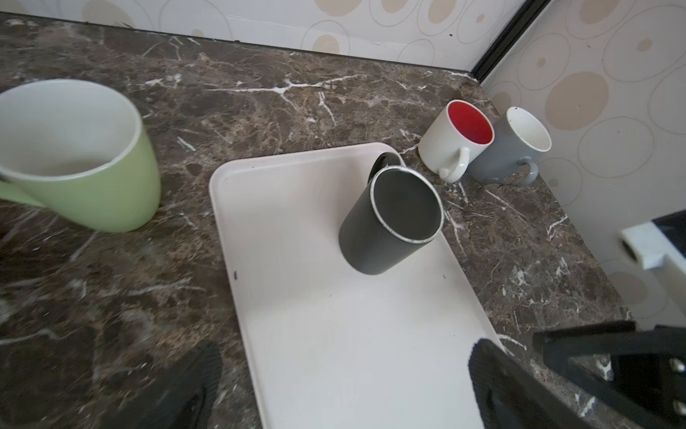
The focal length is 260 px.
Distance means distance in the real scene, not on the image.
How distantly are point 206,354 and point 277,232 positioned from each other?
8.16 inches

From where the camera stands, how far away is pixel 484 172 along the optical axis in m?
0.43

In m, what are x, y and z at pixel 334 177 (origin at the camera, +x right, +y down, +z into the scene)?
(-0.012, -0.048, 0.351)

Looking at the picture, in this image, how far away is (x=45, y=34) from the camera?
31.0 centimetres

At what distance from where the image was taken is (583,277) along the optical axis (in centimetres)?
42.9

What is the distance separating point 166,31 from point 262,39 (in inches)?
5.81

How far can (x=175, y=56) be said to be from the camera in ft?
1.18

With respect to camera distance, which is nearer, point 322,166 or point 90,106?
point 90,106

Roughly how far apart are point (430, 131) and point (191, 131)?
33.6 centimetres

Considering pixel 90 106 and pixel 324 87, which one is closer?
pixel 90 106

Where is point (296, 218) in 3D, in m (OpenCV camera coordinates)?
(-0.056, 0.005, 0.306)

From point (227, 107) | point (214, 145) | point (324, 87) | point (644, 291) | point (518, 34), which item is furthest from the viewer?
point (518, 34)

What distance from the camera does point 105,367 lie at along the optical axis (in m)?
0.20

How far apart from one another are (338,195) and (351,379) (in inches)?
7.69

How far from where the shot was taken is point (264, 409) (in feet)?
0.72

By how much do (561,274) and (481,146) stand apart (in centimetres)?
24.9

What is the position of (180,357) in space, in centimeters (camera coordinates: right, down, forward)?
(-13.9, 11.3, 22.0)

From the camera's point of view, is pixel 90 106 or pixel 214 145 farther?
pixel 214 145

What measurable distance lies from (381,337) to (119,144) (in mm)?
303

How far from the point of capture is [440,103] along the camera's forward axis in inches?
20.62

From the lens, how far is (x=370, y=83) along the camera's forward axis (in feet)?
1.56

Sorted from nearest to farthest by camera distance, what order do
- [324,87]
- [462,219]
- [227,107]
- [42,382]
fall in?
[42,382]
[227,107]
[462,219]
[324,87]

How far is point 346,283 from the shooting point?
292 millimetres
